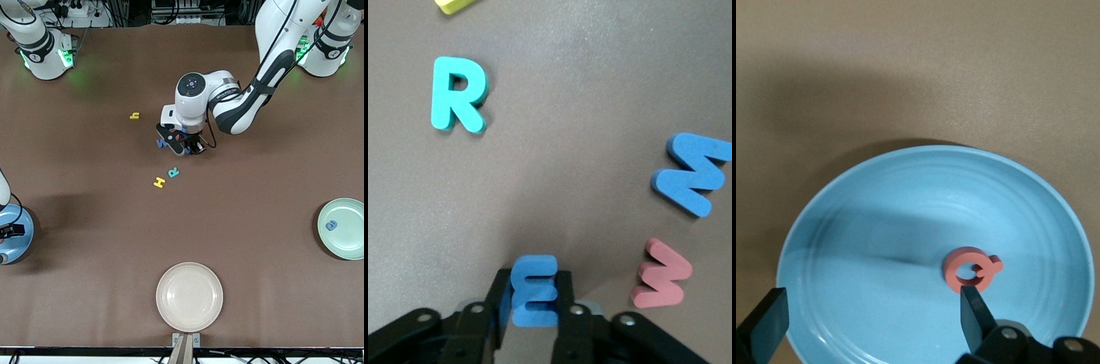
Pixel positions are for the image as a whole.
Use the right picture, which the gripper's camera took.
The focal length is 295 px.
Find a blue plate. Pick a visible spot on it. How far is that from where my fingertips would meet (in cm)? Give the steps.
Where the fingertips would meet: at (874, 289), depth ≈ 16.4 cm
Blue plate: at (878, 227), depth ≈ 19.1 cm
Forward = object depth − fingertip depth = 19.1 − 16.4 = 2.7 cm
Right of the fingertips ≈ 0.0 cm
Down from the fingertips ≈ -3.1 cm
Distance = √(forward² + right² + down²) = √(2.7² + 0.0² + (-3.1)²) = 4.1 cm
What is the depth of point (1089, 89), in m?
0.174
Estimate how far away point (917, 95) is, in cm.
17.6
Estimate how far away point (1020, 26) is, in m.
0.166
